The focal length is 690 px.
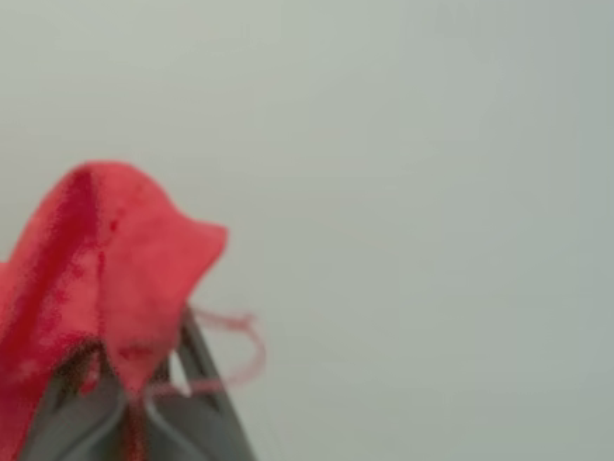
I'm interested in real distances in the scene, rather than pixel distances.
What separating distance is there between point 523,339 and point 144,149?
1.153 feet

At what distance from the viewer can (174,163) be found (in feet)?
1.94

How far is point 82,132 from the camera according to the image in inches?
23.15

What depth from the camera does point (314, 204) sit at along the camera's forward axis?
0.60 meters

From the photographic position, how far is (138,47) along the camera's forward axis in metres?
0.56

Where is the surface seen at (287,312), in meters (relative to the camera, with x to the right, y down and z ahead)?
(-0.018, 0.073, 0.629)

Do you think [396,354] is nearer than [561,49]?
No

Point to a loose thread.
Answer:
(236,345)

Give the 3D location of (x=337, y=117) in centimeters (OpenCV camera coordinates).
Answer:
(2.2, -8.9, 57.4)

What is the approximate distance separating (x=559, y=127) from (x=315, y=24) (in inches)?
7.59

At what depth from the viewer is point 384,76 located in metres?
0.56

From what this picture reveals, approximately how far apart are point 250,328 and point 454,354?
0.17 metres

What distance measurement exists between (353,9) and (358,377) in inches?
12.27

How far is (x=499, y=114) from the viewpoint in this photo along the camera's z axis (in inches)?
22.29

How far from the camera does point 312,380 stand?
648 mm

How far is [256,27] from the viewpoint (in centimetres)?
55.5
